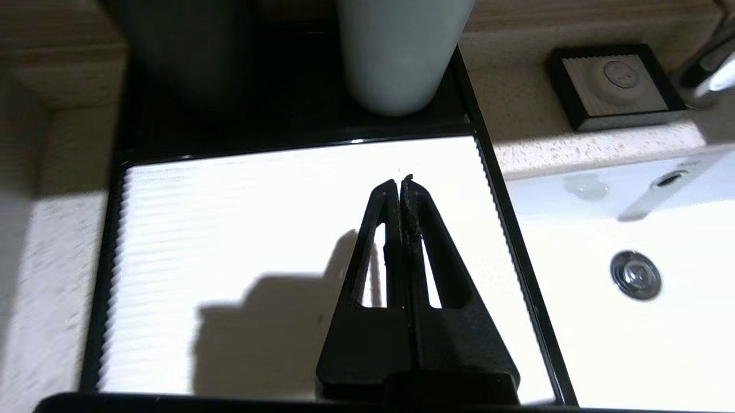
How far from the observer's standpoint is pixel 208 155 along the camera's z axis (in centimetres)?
23.7

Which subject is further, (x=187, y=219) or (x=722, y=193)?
(x=722, y=193)

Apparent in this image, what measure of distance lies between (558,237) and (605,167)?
0.365ft

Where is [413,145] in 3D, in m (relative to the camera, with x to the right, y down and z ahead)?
(0.032, -0.043, 0.247)

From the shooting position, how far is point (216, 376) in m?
0.188

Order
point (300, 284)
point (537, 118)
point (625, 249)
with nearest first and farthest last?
point (300, 284), point (537, 118), point (625, 249)

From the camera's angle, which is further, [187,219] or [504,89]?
[504,89]

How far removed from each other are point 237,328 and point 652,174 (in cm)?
39.2

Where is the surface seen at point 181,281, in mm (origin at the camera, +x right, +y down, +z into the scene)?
(-102, 40, 207)

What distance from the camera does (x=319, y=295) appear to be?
0.678 ft

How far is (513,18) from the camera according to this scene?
1.071 feet

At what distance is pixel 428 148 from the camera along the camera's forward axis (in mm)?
247

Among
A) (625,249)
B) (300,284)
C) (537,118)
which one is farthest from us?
(625,249)

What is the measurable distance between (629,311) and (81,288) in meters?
0.503

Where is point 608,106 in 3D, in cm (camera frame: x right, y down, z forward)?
(21.5, -9.1, 32.5)

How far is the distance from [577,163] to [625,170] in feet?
0.197

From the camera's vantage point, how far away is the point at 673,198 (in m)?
0.403

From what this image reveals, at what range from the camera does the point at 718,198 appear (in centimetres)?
42.0

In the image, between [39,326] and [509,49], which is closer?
[39,326]

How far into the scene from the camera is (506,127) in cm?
32.8

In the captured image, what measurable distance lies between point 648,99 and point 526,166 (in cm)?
12.8

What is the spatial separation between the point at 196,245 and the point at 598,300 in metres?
0.404

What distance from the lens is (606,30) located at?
0.336 meters
